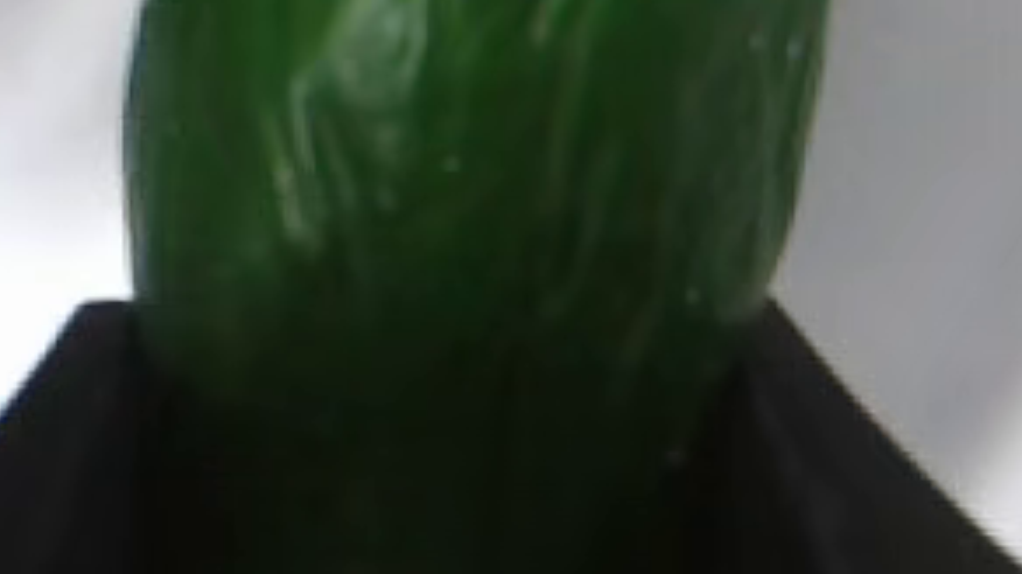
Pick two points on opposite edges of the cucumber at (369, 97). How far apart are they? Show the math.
True size ≈ 4.0 cm
Opposite edges: (136, 64), (798, 159)
Size in the image = √((798 − 136)² + (159 − 64)²) = 669 px
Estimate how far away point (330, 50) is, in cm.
8.9
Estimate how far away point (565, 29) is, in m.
0.088
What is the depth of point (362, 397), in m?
0.094
